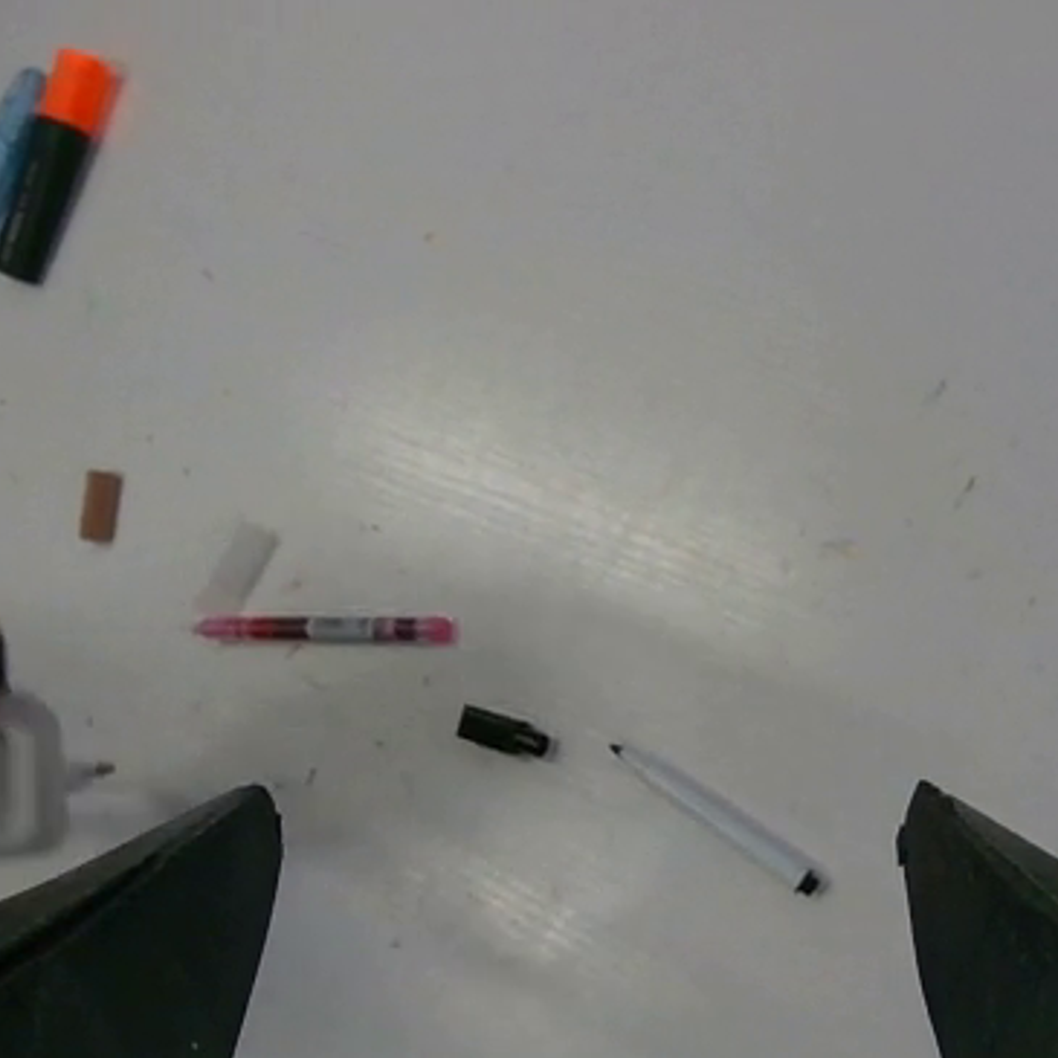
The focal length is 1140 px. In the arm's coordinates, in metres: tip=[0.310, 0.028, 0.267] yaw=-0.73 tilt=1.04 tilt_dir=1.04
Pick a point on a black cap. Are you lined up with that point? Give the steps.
Black cap: at (508, 729)
Going straight down, the gripper lands at: (854, 819)
Offset right in the picture ≈ -0.124 m
Offset up in the picture ≈ 0.033 m
Picture right, in the arm's axes = (cos(yaw), sin(yaw)) = (cos(-0.73), sin(-0.73)) = (0.745, -0.667)
Picture up, in the arm's axes = (-sin(yaw), cos(yaw)) = (0.667, 0.745)
Move = offset right × picture right + offset up × picture up = -0.124 × (0.745, -0.667) + 0.033 × (0.667, 0.745) = (-0.070, 0.107) m
Target = tip + move = (0.310, 0.028) + (-0.070, 0.107) = (0.240, 0.135) m
Distance to move = √((-0.070)² + 0.107²) = 0.128 m
Lined up (within 0.02 m)? 0.128 ≥ 0.02, so no
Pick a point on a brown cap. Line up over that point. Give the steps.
Brown cap: at (100, 505)
Going straight down, the gripper lands at: (854, 819)
Offset right in the picture ≈ -0.320 m
Offset up in the picture ≈ 0.135 m
Picture right, in the arm's axes = (cos(yaw), sin(yaw)) = (cos(-0.73), sin(-0.73)) = (0.745, -0.667)
Picture up, in the arm's axes = (-sin(yaw), cos(yaw)) = (0.667, 0.745)
Move = offset right × picture right + offset up × picture up = -0.320 × (0.745, -0.667) + 0.135 × (0.667, 0.745) = (-0.148, 0.314) m
Target = tip + move = (0.310, 0.028) + (-0.148, 0.314) = (0.162, 0.342) m
Distance to move = √((-0.148)² + 0.314²) = 0.347 m
Lined up already (within 0.02 m)? 0.347 ≥ 0.02, so no
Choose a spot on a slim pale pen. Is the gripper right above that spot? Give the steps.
Slim pale pen: at (717, 815)
Going straight down, the gripper lands at: (854, 819)
Offset right in the picture ≈ -0.047 m
Offset up in the picture ≈ 0.001 m
Picture right, in the arm's axes = (cos(yaw), sin(yaw)) = (cos(-0.73), sin(-0.73)) = (0.745, -0.667)
Picture up, in the arm's axes = (-sin(yaw), cos(yaw)) = (0.667, 0.745)
Move = offset right × picture right + offset up × picture up = -0.047 × (0.745, -0.667) + 0.001 × (0.667, 0.745) = (-0.034, 0.032) m
Target = tip + move = (0.310, 0.028) + (-0.034, 0.032) = (0.276, 0.060) m
Distance to move = √((-0.034)² + 0.032²) = 0.047 m
Lined up (within 0.02 m)? 0.047 ≥ 0.02, so no
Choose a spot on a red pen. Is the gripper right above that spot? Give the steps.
Red pen: at (328, 627)
Going straight down, the gripper lands at: (854, 819)
Offset right in the picture ≈ -0.201 m
Offset up in the picture ≈ 0.075 m
Picture right, in the arm's axes = (cos(yaw), sin(yaw)) = (cos(-0.73), sin(-0.73)) = (0.745, -0.667)
Picture up, in the arm's axes = (-sin(yaw), cos(yaw)) = (0.667, 0.745)
Move = offset right × picture right + offset up × picture up = -0.201 × (0.745, -0.667) + 0.075 × (0.667, 0.745) = (-0.100, 0.190) m
Target = tip + move = (0.310, 0.028) + (-0.100, 0.190) = (0.210, 0.218) m
Distance to move = √((-0.100)² + 0.190²) = 0.215 m
Lined up (within 0.02 m)? 0.215 ≥ 0.02, so no
